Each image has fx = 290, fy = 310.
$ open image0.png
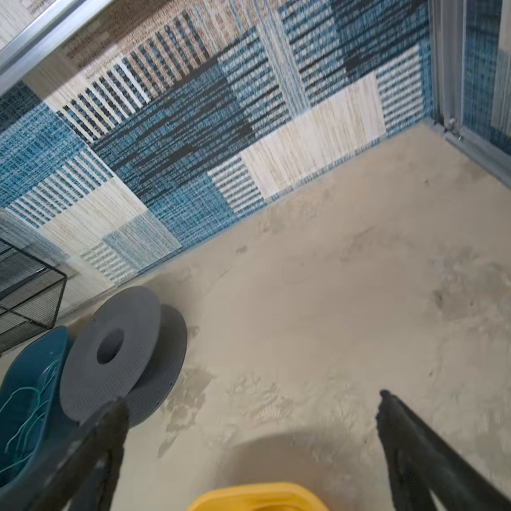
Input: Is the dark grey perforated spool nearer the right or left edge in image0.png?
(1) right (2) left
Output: (2) left
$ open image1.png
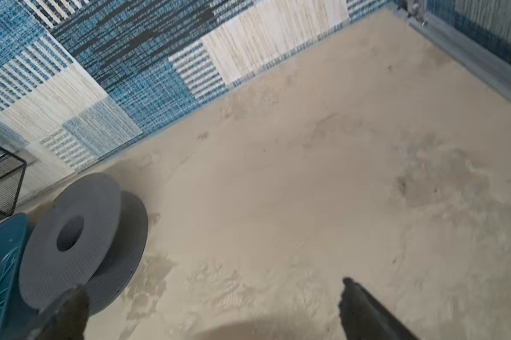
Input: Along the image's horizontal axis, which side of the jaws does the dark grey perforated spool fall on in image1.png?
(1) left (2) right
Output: (1) left
